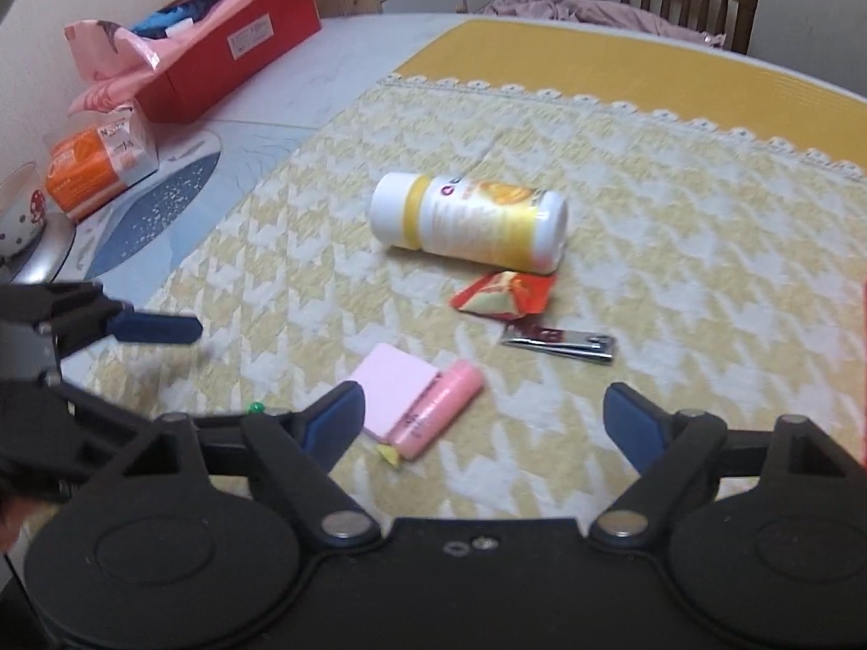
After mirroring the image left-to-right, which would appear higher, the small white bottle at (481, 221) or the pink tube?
The small white bottle.
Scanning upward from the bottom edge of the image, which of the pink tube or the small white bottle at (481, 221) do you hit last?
The small white bottle.
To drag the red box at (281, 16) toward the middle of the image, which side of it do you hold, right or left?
Right.
